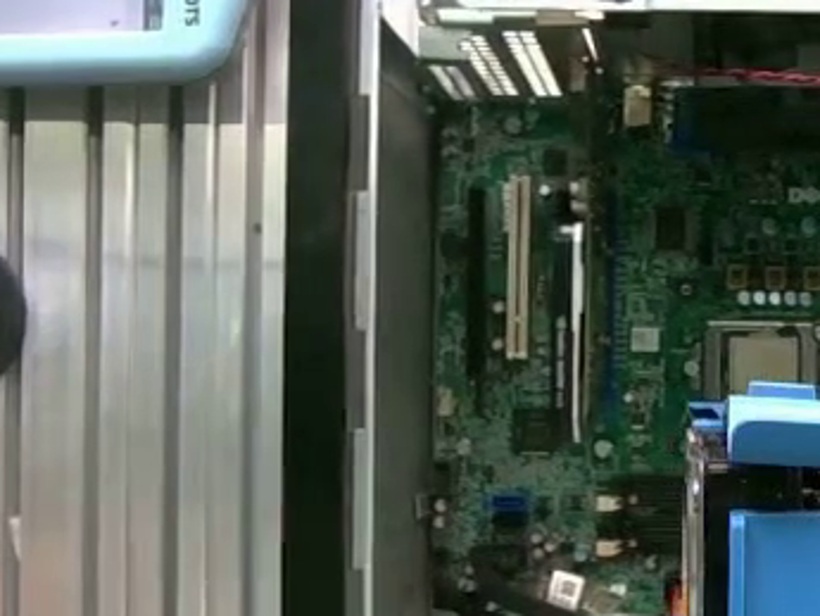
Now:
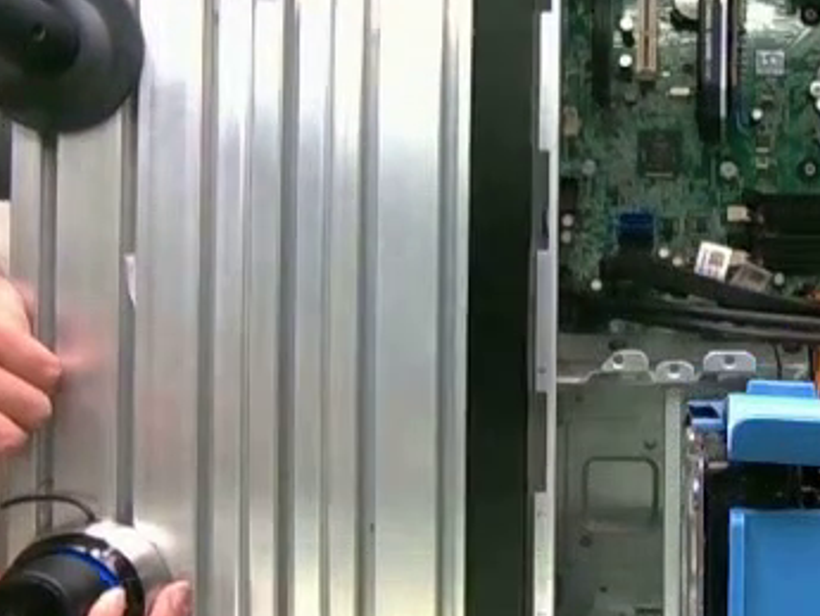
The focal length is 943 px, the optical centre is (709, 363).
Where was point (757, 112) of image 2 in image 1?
[631, 390]
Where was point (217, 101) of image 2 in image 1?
[99, 366]
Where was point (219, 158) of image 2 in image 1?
[101, 424]
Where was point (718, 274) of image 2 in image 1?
[571, 603]
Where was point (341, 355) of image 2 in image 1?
out of view
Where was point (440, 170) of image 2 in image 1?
hidden
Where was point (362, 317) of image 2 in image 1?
[245, 582]
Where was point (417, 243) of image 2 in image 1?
hidden
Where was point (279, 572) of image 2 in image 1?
out of view
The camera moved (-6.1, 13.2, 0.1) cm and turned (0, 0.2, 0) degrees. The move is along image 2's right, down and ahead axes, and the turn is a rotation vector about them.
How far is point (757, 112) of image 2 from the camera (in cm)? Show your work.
Same point in image 1: (631, 390)
Lens distortion: small
With the camera's turn undone = (631, 390) rotated by (0, -0.2, 0) degrees = (628, 390)
Shift in y = 390 - 112 = 278 px
Pixels from centre = 390 - 363 = 27 px
Depth = (focal length * move down - pixels from centre * move ahead) / shift = (943 * 13.2 - 27 * 0.1) / 278 = (12447.6 - 2.7) / 278 = 12444.9 / 278 = 44.8 cm
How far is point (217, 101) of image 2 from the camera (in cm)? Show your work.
Same point in image 1: (99, 366)
Lens distortion: small
With the camera's turn undone = (99, 366) rotated by (0, -0.2, 0) degrees = (94, 366)
Shift in y = 366 - 101 = 265 px
Pixels from centre = 366 - 363 = 3 px
Depth = (focal length * move down - pixels from centre * move ahead) / shift = (943 * 13.2 - 3 * 0.1) / 265 = (12447.6 - 0.3) / 265 = 12447.3 / 265 = 47.0 cm
